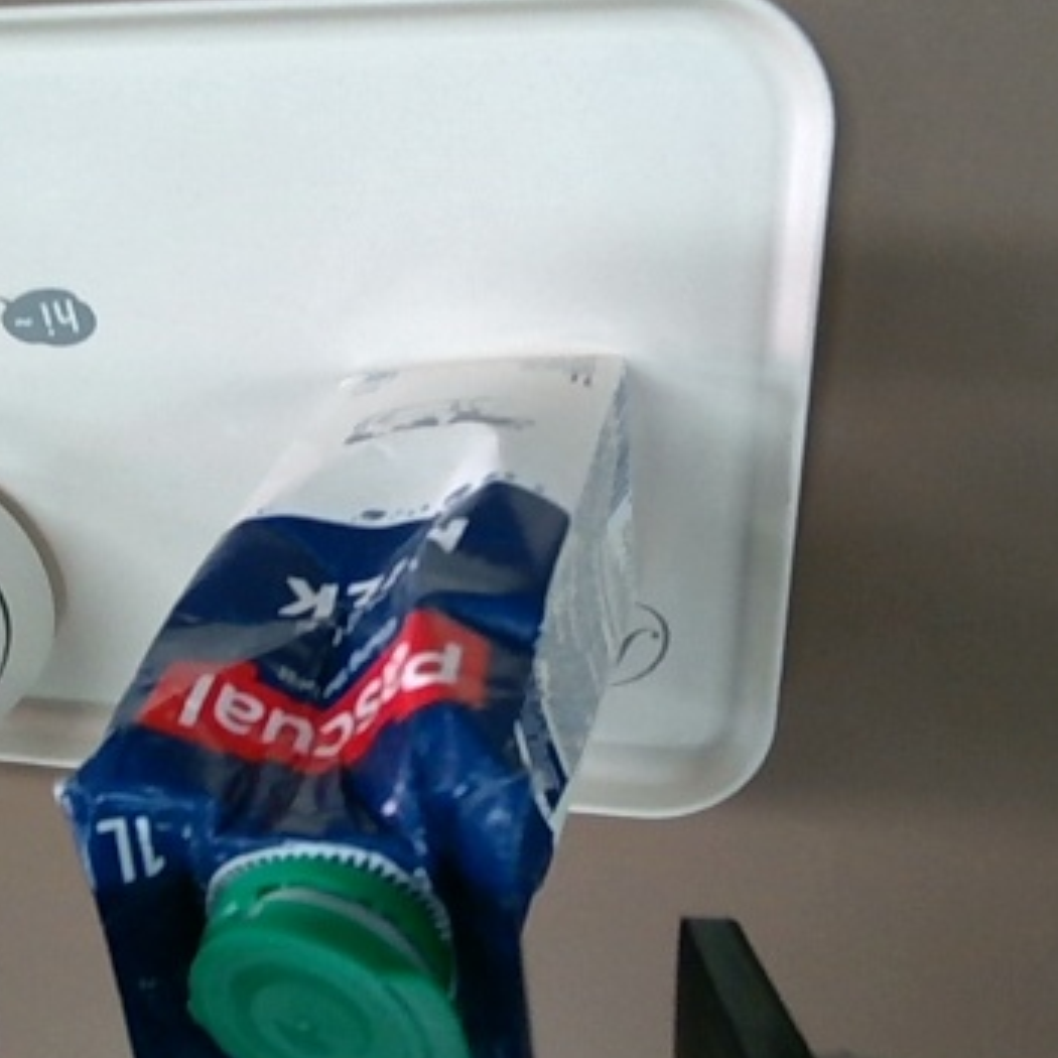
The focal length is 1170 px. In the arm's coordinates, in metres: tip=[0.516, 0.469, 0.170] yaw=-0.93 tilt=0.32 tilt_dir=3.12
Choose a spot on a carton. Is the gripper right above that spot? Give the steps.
Carton: pixel (355, 699)
Where the gripper would land: (344, 947)
Offset right in the image ≈ 0.002 m
Offset up in the image ≈ 0.036 m
Image right, in the arm's axes = (cos(yaw), sin(yaw)) = (cos(-0.93), sin(-0.93)) = (0.598, -0.802)
Image up, in the arm's axes = (-sin(yaw), cos(yaw)) = (0.802, 0.598)
Move = offset right × image right + offset up × image up = 0.002 × (0.598, -0.802) + 0.036 × (0.802, 0.598) = (0.030, 0.020) m
Goal = tip + move = (0.516, 0.469) + (0.030, 0.020) = (0.546, 0.489) m
Length of the move = √(0.030² + 0.020²) = 0.036 m
Lined up (within 0.02 m)? 0.036 ≥ 0.02, so no
